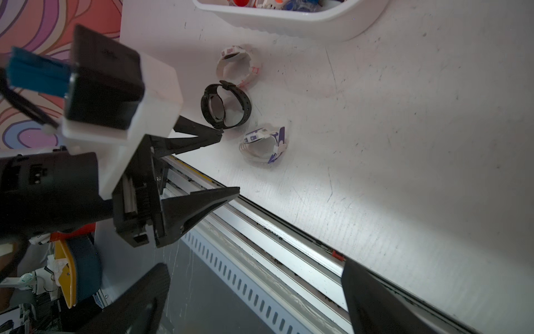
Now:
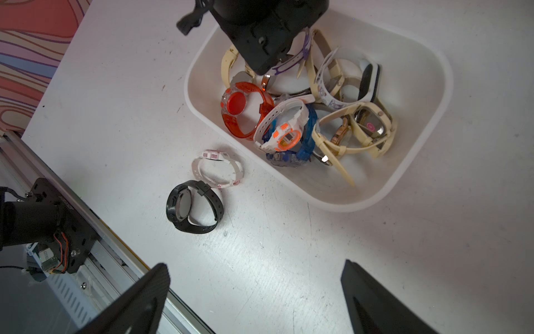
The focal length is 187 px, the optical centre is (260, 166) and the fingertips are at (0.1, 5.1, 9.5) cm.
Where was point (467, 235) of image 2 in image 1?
out of view
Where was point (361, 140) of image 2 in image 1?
out of view
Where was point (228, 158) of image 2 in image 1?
[244, 50]
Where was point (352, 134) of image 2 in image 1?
out of view
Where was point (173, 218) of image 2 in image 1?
[210, 120]
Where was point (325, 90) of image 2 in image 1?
out of view
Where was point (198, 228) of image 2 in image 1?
[233, 126]
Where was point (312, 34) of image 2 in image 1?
out of view
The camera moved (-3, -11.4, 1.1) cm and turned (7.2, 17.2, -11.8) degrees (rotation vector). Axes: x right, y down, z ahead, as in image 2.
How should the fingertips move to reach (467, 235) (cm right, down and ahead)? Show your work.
In image 1: out of view, so can't triangulate
Estimated depth ~ 18.0 cm
Right of the camera ~ 20.1 cm
Down from the camera ~ 6.2 cm
From the fingertips = (right, down, depth) - fingertips = (20.1, 6.2, 18.0) - (0.1, 5.1, 9.5) = (20.0, 1.1, 8.5) cm
Would closing now pinch that exact spot? no
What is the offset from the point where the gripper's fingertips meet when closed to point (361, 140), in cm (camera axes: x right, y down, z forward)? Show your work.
In image 1: out of view, so can't triangulate
Estimated depth ~ 19.5 cm
Right of the camera ~ 10.6 cm
Down from the camera ~ -2.5 cm
From the fingertips = (right, down, depth) - fingertips = (10.6, -2.5, 19.5) - (0.1, 5.1, 9.5) = (10.5, -7.6, 10.0) cm
Would closing now pinch that exact spot? no
